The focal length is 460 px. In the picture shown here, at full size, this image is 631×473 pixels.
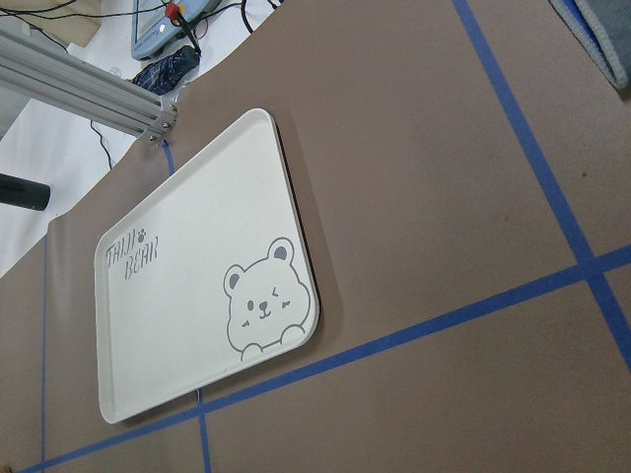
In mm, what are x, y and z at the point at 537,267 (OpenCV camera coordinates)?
(145, 21, 299)

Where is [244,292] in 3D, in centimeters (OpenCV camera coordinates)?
(-7.5, 5.9, 46.9)

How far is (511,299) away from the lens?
30.6 centimetres

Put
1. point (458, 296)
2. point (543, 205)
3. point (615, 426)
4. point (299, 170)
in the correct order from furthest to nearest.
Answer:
point (299, 170), point (458, 296), point (543, 205), point (615, 426)

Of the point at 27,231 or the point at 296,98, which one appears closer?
the point at 296,98

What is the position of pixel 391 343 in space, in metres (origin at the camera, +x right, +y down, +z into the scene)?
(0.059, 0.085, 0.356)

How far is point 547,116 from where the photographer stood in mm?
312

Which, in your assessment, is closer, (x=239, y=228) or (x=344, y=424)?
(x=344, y=424)

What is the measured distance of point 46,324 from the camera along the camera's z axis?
76.5 centimetres

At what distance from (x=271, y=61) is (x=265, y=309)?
27.6 centimetres

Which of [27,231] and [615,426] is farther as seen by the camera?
[27,231]

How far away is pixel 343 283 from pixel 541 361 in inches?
6.49

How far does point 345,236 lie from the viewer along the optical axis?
403 mm

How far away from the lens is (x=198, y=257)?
0.529 m

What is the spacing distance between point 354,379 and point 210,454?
195mm

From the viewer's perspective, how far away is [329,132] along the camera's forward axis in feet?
1.435

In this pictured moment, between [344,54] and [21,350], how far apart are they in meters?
0.772

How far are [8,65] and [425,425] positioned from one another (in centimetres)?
53.8

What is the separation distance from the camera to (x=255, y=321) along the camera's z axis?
0.450 metres

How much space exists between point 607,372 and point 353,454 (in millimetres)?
193

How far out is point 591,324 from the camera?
0.900ft

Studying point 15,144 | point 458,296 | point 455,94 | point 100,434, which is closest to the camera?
point 458,296

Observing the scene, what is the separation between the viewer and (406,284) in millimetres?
357
